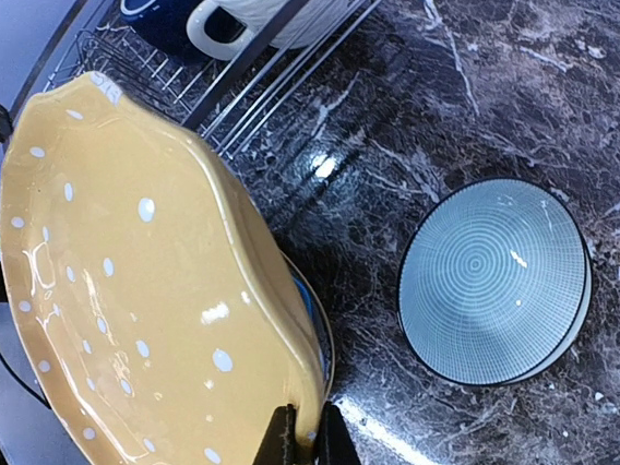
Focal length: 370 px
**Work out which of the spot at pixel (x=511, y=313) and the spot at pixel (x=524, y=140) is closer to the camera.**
the spot at pixel (x=511, y=313)

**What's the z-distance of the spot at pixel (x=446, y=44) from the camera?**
11 in

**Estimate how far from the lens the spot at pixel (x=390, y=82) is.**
11 in

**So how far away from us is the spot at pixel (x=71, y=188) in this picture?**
5 in

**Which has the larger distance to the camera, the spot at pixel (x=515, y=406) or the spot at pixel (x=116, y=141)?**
the spot at pixel (x=515, y=406)

